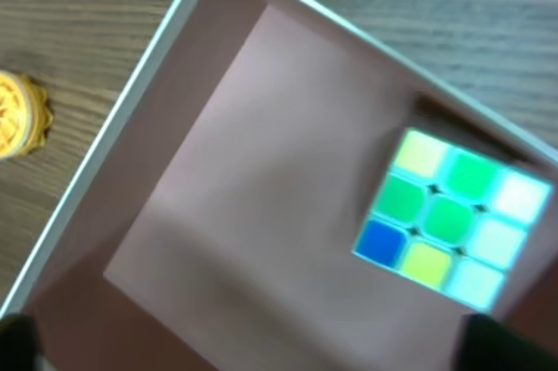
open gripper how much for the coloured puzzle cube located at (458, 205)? Best guess: 55 mm.
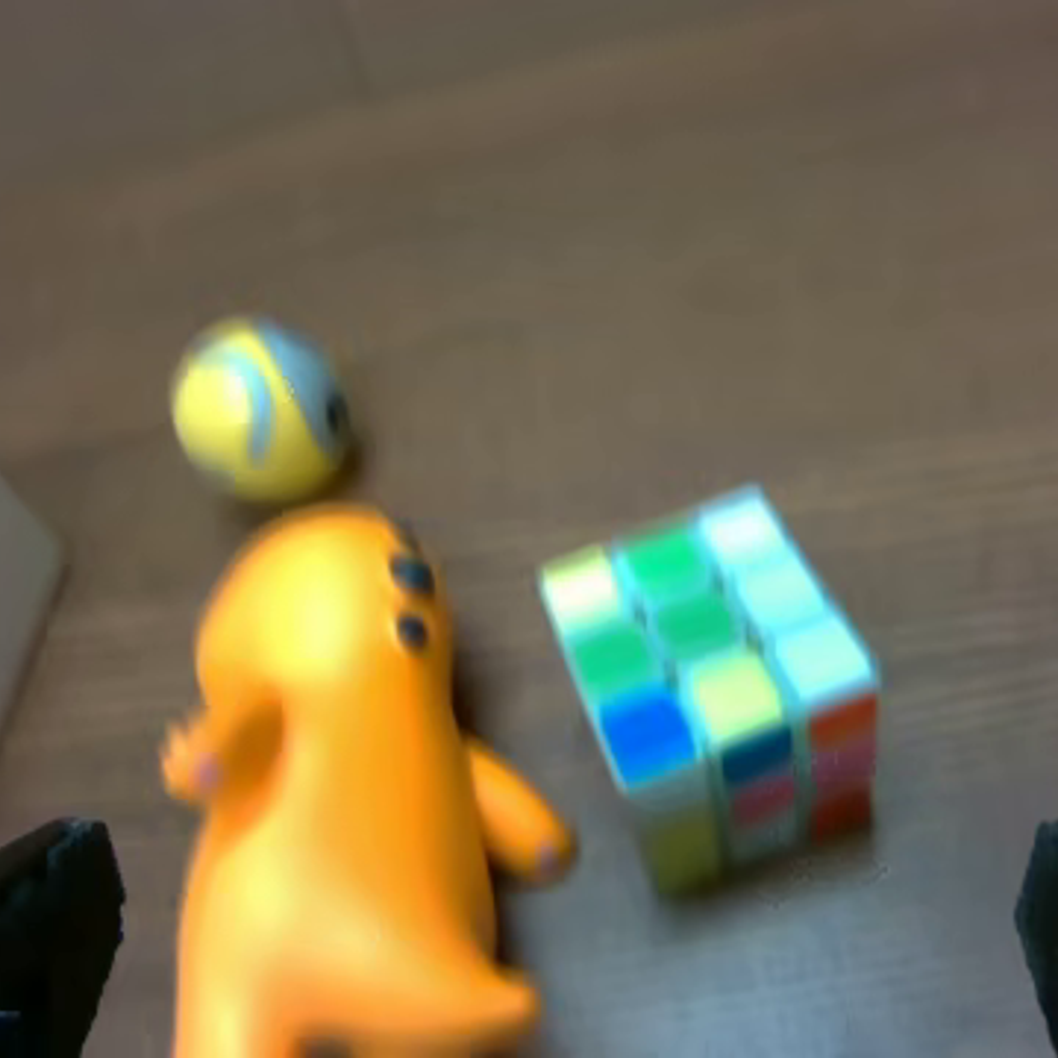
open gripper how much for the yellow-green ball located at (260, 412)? Best guess: 61 mm.
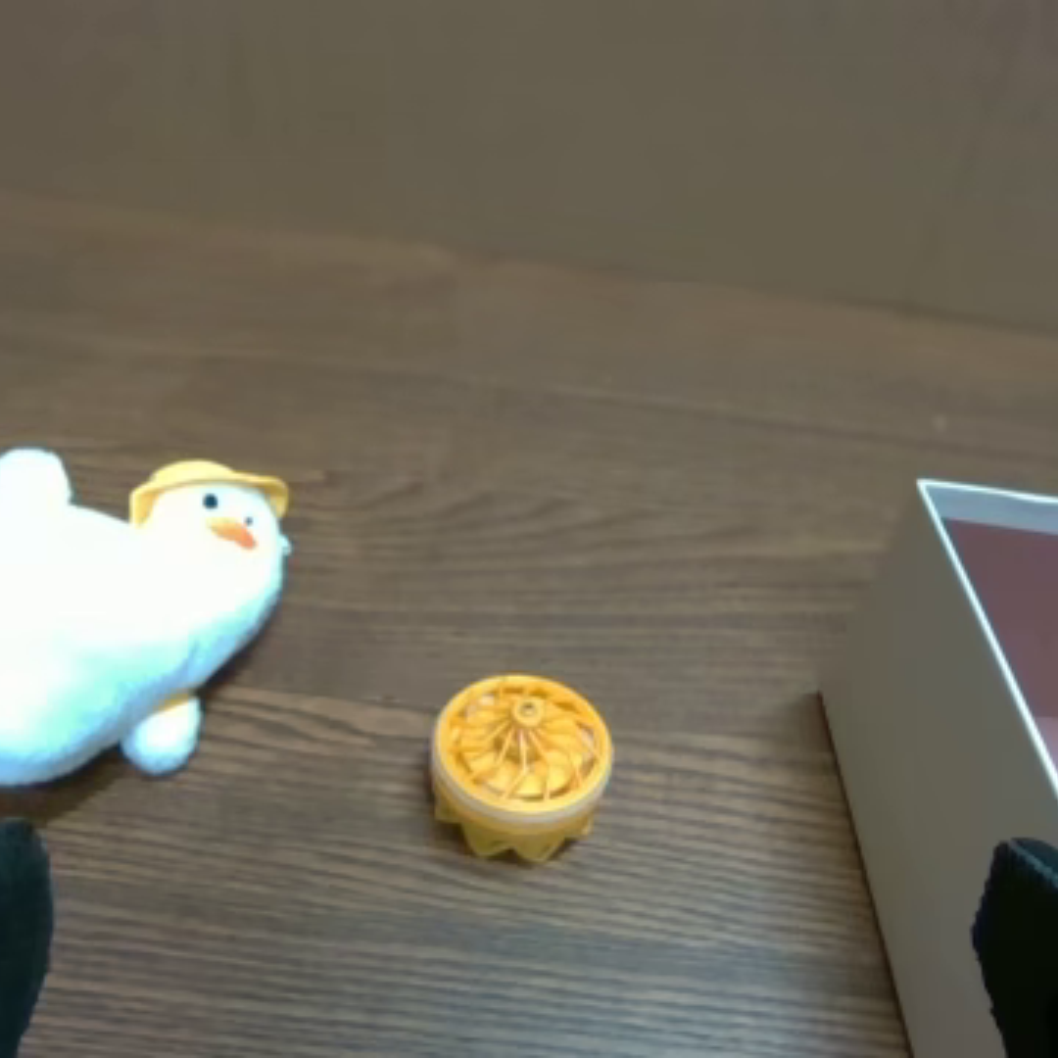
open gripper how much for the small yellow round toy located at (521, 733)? Best guess: 50 mm.
